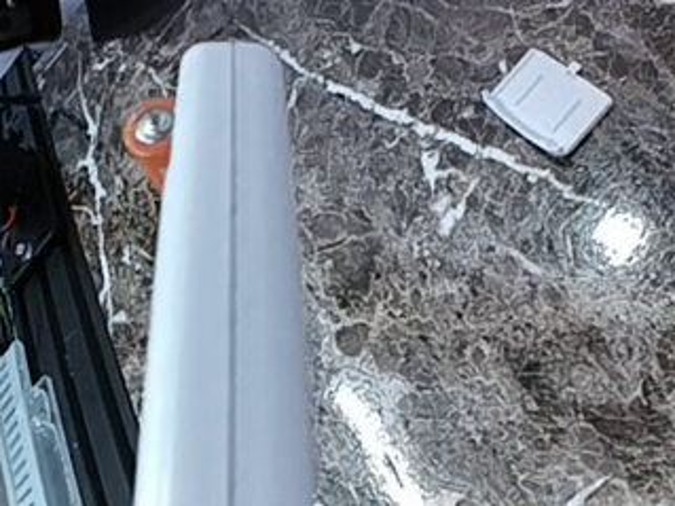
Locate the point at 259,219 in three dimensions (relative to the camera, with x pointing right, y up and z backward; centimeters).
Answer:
(-0.9, 0.4, -8.2)

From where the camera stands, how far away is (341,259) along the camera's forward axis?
13.00 inches

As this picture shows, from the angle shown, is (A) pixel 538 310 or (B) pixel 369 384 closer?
(A) pixel 538 310

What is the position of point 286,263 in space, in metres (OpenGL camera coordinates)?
(-0.006, -0.001, -0.080)

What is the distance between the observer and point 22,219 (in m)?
0.527

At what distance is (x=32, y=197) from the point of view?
0.529 metres

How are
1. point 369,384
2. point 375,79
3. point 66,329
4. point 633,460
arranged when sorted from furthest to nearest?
point 66,329
point 375,79
point 369,384
point 633,460

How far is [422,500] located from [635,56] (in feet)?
0.635

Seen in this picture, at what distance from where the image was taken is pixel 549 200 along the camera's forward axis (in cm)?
27.8

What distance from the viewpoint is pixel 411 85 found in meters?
0.343

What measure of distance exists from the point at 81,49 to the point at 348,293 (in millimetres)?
409

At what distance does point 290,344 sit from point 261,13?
0.405m

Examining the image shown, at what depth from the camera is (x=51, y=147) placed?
559mm

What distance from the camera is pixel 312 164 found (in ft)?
1.199

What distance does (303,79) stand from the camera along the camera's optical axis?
1.290 ft

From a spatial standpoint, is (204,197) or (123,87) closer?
(204,197)

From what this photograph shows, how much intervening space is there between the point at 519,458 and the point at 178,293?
20.3 centimetres

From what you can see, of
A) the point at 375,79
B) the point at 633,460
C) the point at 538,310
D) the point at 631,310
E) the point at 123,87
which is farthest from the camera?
the point at 123,87

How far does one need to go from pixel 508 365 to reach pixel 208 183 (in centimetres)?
20.1

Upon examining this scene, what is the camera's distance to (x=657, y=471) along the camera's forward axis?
216 millimetres

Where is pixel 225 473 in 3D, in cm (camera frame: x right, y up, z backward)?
(-1.0, -1.9, -6.1)

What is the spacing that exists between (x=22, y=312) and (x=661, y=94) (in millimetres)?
431

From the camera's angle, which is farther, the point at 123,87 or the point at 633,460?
the point at 123,87
